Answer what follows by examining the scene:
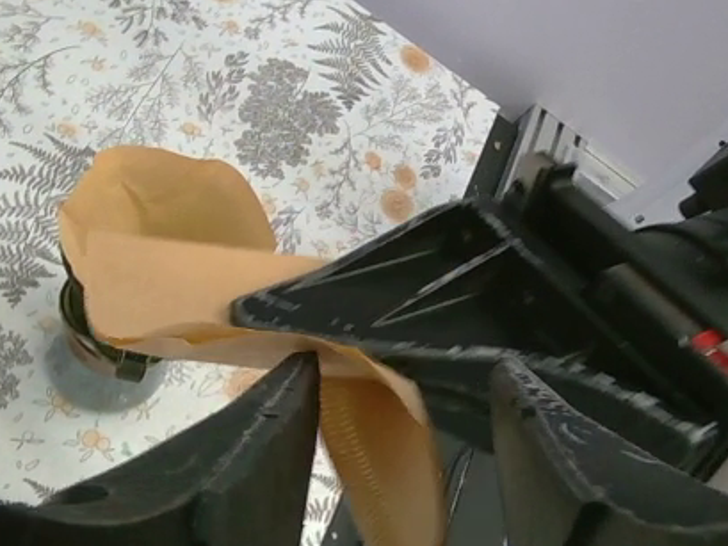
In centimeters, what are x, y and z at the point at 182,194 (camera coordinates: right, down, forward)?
(-10.4, -4.5, 40.7)

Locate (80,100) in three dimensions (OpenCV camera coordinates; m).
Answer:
(-0.252, -0.154, 0.635)

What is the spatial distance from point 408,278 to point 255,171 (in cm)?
50.5

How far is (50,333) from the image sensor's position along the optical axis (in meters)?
0.544

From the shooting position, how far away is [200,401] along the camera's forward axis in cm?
57.1

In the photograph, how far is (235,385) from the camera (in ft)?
1.929

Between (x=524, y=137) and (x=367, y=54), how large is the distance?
0.730 ft

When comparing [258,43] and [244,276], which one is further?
[258,43]

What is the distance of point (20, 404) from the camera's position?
51.5cm

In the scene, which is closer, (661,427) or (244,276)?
(661,427)

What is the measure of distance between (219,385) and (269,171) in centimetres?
22.1

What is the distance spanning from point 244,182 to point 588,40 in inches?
22.29

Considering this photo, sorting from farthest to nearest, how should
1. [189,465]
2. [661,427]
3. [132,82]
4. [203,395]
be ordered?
[132,82], [203,395], [661,427], [189,465]

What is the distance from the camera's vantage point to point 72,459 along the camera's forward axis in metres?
0.515

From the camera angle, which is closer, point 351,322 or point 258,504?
point 258,504

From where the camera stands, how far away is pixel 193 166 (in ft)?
1.296

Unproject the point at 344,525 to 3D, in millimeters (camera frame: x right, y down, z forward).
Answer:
(-16, 212, 582)

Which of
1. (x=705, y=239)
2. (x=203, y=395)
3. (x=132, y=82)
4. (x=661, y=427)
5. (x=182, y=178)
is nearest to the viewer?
(x=661, y=427)

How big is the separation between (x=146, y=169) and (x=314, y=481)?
12.25 inches

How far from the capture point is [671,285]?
0.178m

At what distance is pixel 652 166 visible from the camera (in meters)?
0.905

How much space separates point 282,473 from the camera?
0.103 m

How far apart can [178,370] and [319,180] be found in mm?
245
